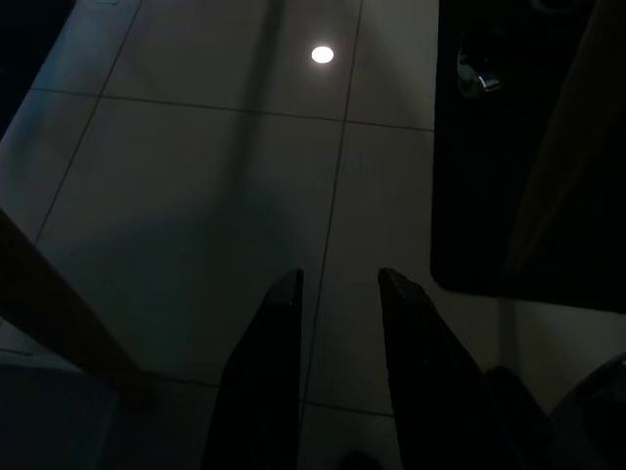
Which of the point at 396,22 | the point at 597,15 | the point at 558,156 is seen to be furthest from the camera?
the point at 396,22

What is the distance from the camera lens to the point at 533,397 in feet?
2.199

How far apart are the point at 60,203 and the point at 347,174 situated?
1.983 feet

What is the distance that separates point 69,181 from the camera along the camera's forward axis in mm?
828

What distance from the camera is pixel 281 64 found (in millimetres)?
908

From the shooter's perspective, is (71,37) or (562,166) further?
(71,37)

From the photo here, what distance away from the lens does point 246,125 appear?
0.857 metres

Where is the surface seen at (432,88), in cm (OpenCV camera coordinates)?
(26.6, -33.3, 87.2)

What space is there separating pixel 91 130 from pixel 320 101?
51.3 centimetres

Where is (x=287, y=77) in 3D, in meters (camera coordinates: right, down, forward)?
(-0.061, -0.366, 0.896)

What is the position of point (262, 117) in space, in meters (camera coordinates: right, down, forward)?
(-0.113, -0.263, 0.863)

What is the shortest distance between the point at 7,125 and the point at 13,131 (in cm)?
2.6

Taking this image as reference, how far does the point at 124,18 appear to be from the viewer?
3.169 ft

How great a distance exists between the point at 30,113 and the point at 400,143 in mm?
838

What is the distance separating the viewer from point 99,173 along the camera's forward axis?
0.831 m

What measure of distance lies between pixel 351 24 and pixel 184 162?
1.707 feet

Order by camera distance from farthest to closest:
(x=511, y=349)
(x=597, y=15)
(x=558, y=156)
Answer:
(x=511, y=349), (x=558, y=156), (x=597, y=15)

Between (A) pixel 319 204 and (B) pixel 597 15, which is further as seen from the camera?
(A) pixel 319 204

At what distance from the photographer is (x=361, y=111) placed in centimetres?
86.3

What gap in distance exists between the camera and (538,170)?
1.533 ft

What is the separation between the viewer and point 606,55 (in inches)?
12.40

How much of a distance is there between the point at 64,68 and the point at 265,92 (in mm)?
493

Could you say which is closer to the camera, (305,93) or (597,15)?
(597,15)
